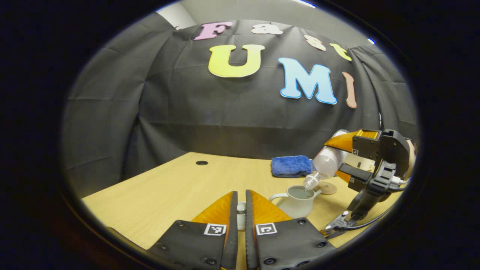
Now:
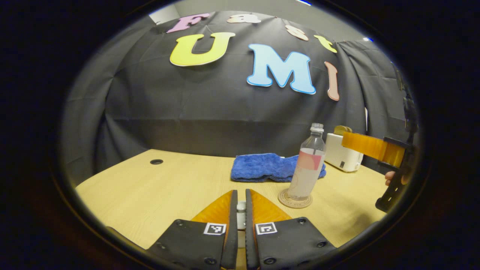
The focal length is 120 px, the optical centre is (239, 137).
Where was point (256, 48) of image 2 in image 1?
[285, 62]
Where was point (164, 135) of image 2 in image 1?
[205, 139]
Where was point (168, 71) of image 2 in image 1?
[208, 81]
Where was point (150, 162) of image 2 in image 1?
[196, 163]
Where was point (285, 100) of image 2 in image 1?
[312, 110]
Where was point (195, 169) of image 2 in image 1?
[240, 169]
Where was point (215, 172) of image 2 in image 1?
[256, 171]
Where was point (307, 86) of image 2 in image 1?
[330, 97]
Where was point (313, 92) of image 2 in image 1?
[335, 102]
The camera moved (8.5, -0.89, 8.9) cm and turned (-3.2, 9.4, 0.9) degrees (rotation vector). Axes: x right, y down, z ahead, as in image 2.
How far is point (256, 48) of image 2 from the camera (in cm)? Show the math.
In image 1: (285, 62)
Lens distortion: too large to triangulate
Depth by eye ≈ 47.4 cm
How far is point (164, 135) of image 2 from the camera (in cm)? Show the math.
In image 1: (205, 139)
Lens distortion: too large to triangulate
Depth by eye ≈ 51.1 cm
